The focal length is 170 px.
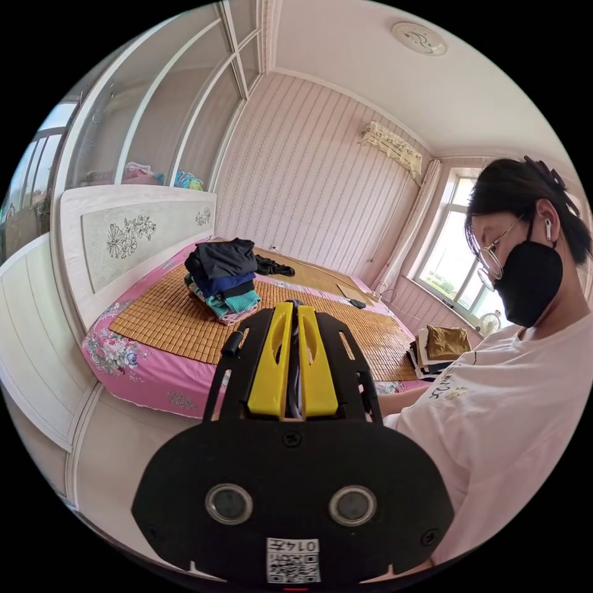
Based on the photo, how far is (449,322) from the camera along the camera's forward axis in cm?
154.7

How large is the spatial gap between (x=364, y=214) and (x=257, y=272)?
68.73 inches

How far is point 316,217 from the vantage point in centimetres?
206.3

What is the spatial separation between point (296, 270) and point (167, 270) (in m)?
1.250

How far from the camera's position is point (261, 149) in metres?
1.521

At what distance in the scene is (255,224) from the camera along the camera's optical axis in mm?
1978

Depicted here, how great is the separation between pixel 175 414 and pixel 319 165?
8.255 feet

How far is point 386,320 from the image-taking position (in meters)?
1.515

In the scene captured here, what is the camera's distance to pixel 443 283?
182.6 cm

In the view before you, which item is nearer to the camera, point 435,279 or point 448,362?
point 448,362

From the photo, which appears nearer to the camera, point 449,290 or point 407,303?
point 449,290

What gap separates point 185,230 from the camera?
3.806 feet

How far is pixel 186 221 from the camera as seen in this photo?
113.7 centimetres

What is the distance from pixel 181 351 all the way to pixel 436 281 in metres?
2.732

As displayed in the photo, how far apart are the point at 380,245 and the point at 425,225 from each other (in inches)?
30.73

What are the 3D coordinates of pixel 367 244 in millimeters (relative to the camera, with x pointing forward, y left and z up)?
(2362, -1003, 851)

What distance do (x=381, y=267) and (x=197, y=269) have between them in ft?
8.678

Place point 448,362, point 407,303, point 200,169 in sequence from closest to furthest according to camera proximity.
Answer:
point 448,362, point 200,169, point 407,303

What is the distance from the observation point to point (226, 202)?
69.64 inches

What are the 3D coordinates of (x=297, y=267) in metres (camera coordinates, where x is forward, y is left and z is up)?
(1.927, 0.028, 0.392)

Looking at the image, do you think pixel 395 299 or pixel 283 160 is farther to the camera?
pixel 395 299

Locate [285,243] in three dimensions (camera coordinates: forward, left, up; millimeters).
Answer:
(2173, 193, 766)

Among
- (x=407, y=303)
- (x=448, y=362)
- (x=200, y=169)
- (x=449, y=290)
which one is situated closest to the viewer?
(x=448, y=362)
